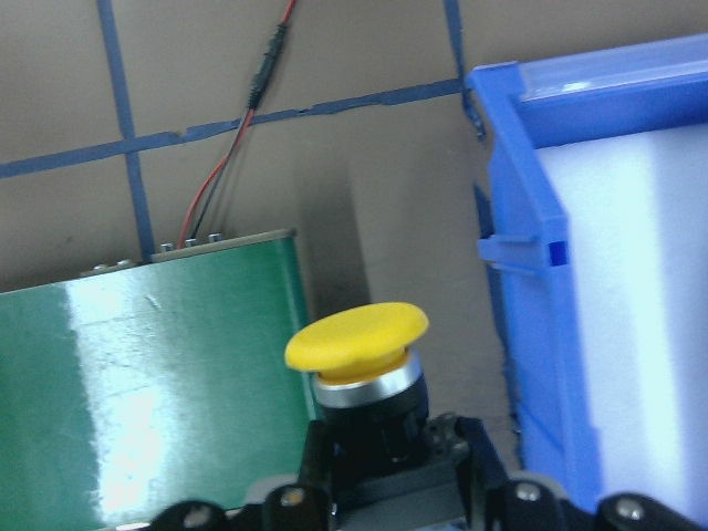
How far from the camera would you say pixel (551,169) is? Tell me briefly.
The camera sees pixel (551,169) at a depth of 32.9 centimetres.
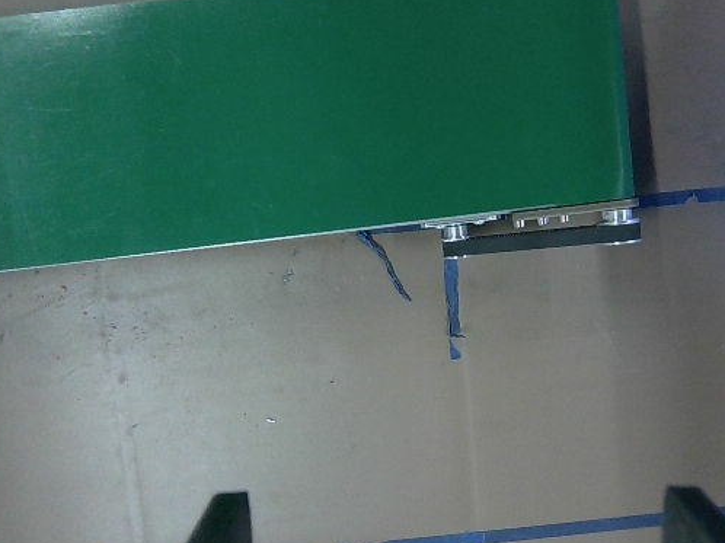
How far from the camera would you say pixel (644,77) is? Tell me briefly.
The camera sees pixel (644,77) at a depth of 46.7 centimetres.
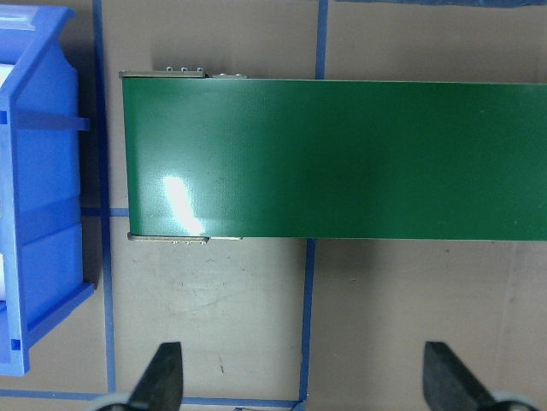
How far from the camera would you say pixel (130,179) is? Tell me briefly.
The camera sees pixel (130,179) at a depth of 38.3 centimetres.
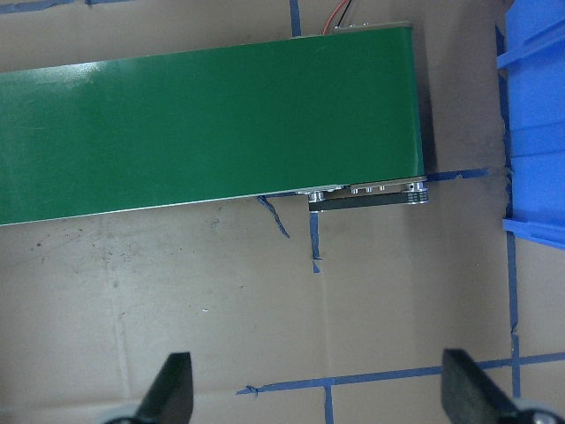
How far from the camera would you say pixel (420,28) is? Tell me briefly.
The camera sees pixel (420,28) at a depth of 47.6 centimetres.
